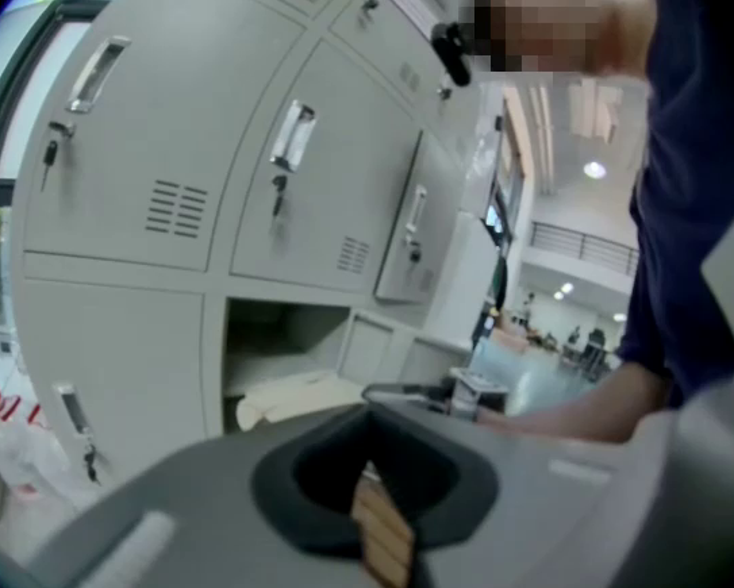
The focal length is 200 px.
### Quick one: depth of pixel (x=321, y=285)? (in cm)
35.7 cm

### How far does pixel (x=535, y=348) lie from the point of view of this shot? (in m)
4.456 m

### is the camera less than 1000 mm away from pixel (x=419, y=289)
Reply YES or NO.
YES

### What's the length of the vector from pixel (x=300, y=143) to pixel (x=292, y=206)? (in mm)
95 mm

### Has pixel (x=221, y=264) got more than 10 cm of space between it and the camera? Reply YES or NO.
YES

